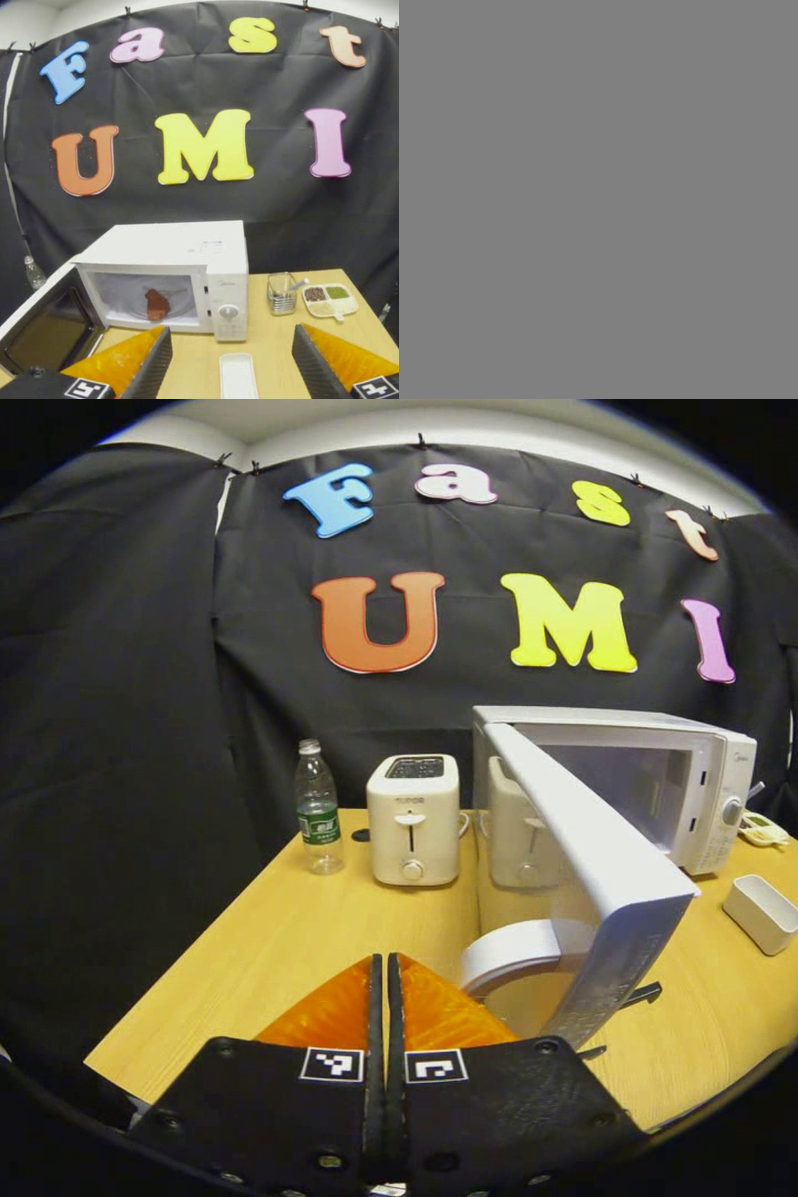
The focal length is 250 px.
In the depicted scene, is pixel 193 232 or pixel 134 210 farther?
pixel 134 210

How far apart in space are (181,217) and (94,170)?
1.406 ft

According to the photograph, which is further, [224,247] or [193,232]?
[193,232]

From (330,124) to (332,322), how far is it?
782 mm

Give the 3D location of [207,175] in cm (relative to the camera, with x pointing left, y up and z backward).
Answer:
(-3.1, 10.4, -93.3)

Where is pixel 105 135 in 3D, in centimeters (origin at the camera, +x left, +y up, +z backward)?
(38.6, 30.2, -91.7)

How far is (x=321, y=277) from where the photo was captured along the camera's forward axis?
77.3 centimetres

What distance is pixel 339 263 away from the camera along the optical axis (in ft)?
2.957

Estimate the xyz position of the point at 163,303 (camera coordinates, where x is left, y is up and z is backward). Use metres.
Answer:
(0.106, -0.322, -0.617)

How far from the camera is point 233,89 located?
2.801ft

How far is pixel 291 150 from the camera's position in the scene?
856mm

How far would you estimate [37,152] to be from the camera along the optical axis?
93.6 centimetres

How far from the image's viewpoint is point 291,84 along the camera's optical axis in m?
0.807

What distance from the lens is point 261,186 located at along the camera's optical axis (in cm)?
89.9

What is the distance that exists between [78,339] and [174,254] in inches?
13.43

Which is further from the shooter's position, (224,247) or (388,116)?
(388,116)

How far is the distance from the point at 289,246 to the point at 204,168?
49.2 centimetres

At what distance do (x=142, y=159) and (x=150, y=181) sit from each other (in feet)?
0.345

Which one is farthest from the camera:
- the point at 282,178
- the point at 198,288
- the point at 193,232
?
the point at 282,178

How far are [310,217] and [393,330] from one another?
0.988 m

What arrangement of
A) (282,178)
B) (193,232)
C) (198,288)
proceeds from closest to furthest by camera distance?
(198,288)
(193,232)
(282,178)

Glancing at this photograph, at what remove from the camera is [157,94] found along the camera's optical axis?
886mm

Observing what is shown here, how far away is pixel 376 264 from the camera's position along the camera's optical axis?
34.08 inches
